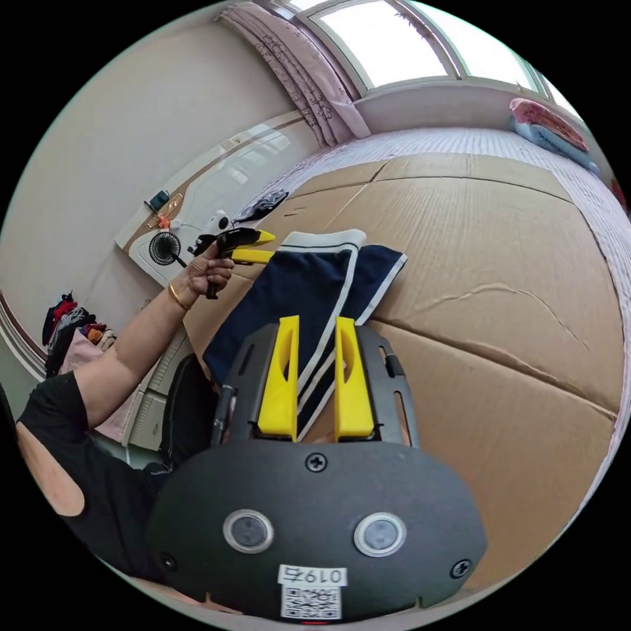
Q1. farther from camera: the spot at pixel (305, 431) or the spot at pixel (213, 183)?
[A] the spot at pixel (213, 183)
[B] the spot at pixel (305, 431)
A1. A

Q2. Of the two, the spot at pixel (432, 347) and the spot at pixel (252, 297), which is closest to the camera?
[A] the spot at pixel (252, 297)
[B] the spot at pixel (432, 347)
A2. B

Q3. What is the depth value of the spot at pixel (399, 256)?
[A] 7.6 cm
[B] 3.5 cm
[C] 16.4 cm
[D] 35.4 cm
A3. D

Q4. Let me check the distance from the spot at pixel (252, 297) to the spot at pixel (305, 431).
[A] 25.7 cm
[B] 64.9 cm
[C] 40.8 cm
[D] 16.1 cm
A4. C

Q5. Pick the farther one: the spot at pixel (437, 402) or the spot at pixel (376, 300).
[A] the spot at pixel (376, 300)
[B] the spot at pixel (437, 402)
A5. A

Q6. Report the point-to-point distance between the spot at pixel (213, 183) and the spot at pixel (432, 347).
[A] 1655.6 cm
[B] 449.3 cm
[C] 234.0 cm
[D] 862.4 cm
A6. C

